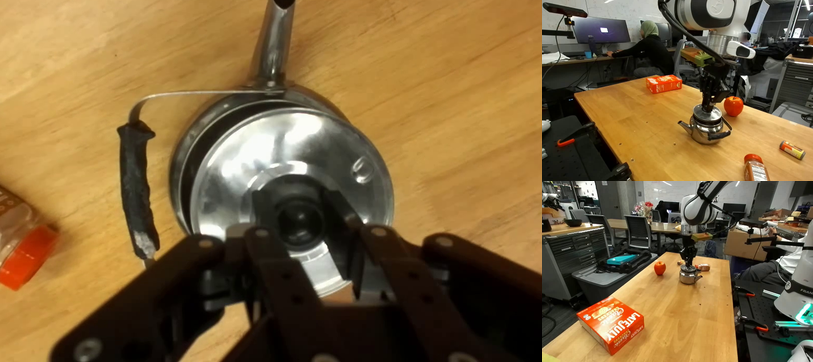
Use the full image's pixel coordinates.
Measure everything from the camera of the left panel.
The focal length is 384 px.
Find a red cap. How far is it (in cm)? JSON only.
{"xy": [28, 258], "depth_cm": 23.3}
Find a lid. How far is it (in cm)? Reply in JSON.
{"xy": [258, 146], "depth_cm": 16.8}
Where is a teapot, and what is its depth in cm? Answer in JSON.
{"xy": [180, 178], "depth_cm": 19.0}
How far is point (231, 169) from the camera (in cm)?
17.1
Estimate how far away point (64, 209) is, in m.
0.26
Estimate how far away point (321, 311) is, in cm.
8.3
